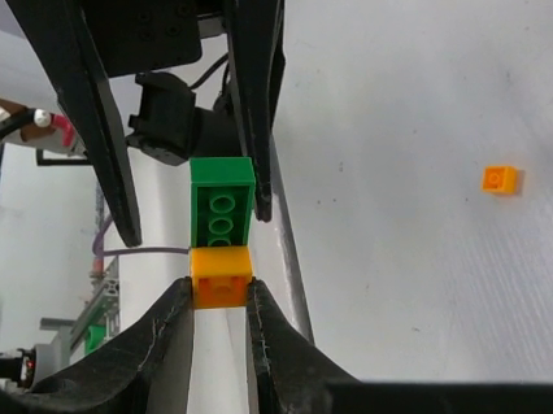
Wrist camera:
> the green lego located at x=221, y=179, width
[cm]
1.5 centimeters
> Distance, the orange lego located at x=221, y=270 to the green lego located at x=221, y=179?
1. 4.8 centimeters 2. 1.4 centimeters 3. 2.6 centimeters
3.
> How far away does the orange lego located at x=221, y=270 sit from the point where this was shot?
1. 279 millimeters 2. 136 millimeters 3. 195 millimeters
2.
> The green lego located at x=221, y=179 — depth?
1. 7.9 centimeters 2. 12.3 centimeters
2.
